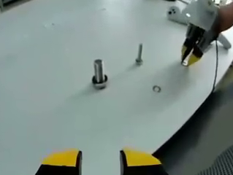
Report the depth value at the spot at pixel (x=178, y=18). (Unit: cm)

Roughly 57.7 centimeters.

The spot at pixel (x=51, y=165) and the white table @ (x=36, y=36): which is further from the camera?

The white table @ (x=36, y=36), by depth.

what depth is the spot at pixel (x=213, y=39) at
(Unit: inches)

12.2 inches from the camera.

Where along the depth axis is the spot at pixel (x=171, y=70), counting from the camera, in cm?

Estimated at 39.5 centimeters.

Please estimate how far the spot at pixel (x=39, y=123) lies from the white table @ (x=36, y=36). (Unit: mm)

Estimated: 381 millimeters.

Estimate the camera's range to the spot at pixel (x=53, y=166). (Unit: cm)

The camera is 8.1 centimeters from the spot at pixel (x=53, y=166).

